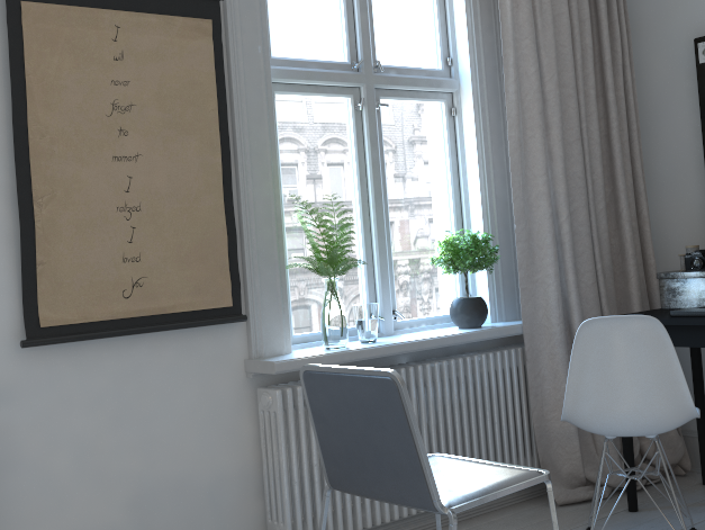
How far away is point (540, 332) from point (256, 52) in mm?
1633

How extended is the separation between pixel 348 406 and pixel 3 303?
1100 millimetres

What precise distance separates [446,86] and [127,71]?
1560 mm

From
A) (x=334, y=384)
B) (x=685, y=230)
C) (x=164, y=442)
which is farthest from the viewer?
(x=685, y=230)

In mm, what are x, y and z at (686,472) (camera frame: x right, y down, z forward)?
(1477, 913, 4485)

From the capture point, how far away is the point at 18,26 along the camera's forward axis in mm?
2953

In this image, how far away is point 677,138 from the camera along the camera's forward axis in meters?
4.50

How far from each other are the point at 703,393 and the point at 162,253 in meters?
2.42

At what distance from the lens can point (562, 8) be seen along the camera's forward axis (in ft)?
13.9

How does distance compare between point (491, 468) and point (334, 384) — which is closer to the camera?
point (334, 384)

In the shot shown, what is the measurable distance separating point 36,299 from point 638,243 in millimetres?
2677

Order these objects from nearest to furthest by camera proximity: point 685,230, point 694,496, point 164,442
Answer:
point 164,442, point 694,496, point 685,230

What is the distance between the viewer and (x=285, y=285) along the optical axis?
3567 mm

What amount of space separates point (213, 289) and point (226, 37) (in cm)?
89

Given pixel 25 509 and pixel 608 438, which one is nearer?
pixel 25 509

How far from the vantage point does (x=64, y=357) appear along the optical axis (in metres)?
3.06

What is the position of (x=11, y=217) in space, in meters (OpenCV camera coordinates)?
(-1.02, -0.14, 2.97)

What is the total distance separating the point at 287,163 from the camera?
3.77 metres

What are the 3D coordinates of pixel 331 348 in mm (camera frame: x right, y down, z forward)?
(-77, 297, 3589)

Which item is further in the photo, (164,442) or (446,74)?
(446,74)

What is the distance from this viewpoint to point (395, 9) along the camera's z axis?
4.15 meters

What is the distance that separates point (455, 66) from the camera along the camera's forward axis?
428 cm

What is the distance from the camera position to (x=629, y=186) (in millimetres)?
4471
